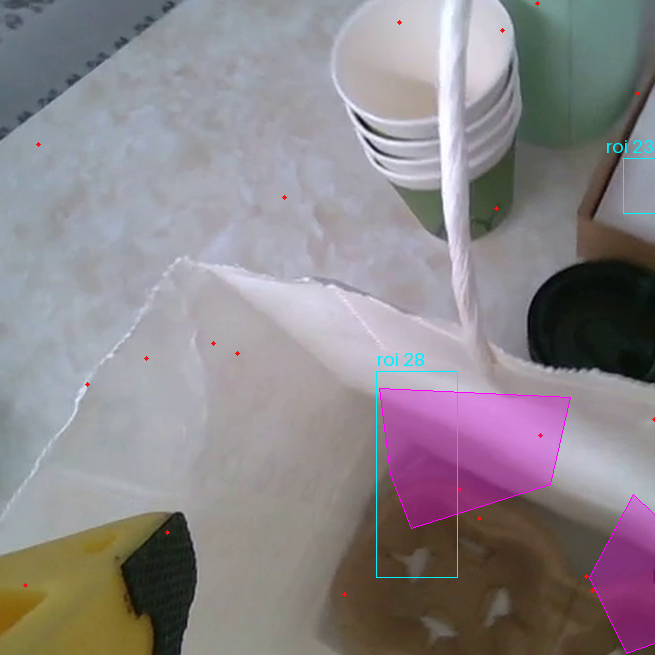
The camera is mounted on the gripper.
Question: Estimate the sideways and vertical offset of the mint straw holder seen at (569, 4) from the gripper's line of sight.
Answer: Right by 3.0 inches, up by 2.7 inches.

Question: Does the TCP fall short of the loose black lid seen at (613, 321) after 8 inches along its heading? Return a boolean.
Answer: True

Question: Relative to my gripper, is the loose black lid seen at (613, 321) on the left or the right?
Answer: Right.

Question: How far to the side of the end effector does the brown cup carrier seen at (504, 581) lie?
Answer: Right by 1.7 inches.

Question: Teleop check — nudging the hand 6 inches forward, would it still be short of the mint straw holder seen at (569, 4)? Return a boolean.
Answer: True

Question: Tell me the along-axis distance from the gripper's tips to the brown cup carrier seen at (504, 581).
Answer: About 6.8 inches.

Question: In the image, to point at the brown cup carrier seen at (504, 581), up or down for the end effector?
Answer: Down.

